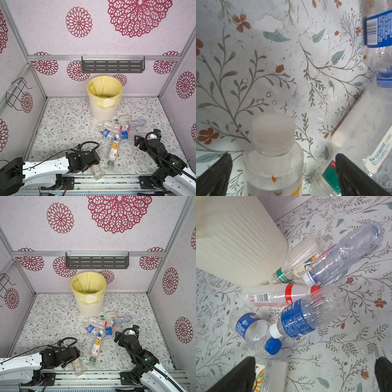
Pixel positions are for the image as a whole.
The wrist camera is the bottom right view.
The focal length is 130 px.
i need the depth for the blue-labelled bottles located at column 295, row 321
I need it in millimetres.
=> Roughly 228 millimetres.
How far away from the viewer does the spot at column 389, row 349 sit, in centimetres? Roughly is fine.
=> Roughly 18 centimetres.
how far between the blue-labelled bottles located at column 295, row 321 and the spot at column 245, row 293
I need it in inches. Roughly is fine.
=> Roughly 7 inches.
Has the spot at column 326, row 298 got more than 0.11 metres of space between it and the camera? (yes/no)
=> Yes.
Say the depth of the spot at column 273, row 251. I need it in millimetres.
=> Roughly 372 millimetres.
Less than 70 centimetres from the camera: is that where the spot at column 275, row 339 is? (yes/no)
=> Yes.
